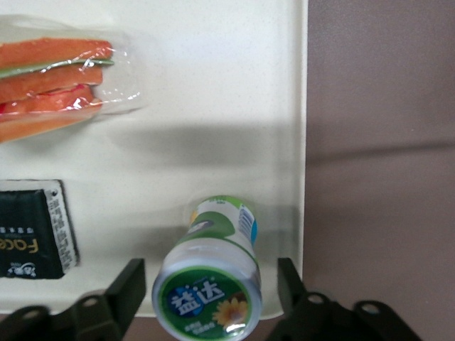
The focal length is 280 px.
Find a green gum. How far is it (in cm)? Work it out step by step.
Position in the image: (210, 290)
Edges: (161, 268), (258, 268)
Size in the image = 258 - 161 = 97 px
Physical size ≈ 4.8 cm
Depth = focal length · physical size / size in the image = 280 · 4.8 / 97 = 13.9 cm
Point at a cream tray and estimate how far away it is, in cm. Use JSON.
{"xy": [228, 106], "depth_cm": 18.5}
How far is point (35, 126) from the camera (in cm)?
14.9
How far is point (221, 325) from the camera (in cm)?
13.2
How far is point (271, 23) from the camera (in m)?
0.17
